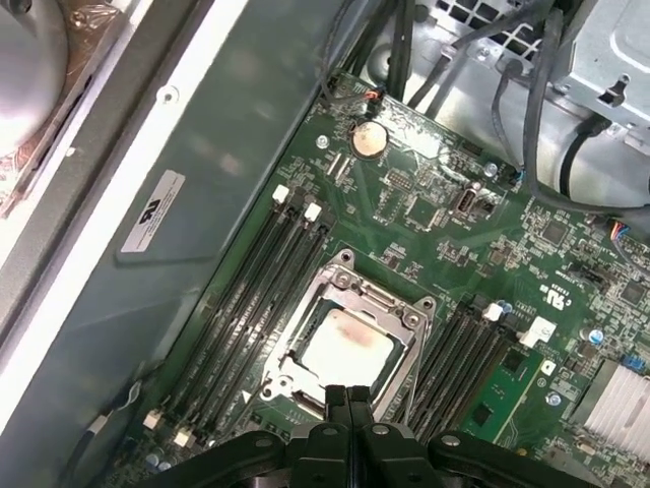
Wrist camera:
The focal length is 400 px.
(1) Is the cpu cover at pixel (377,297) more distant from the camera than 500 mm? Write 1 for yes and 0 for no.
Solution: 0
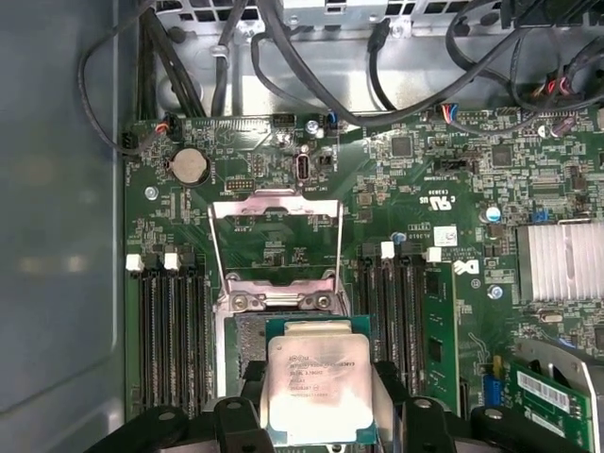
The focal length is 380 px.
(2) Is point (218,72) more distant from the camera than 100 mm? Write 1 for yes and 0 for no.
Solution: 1
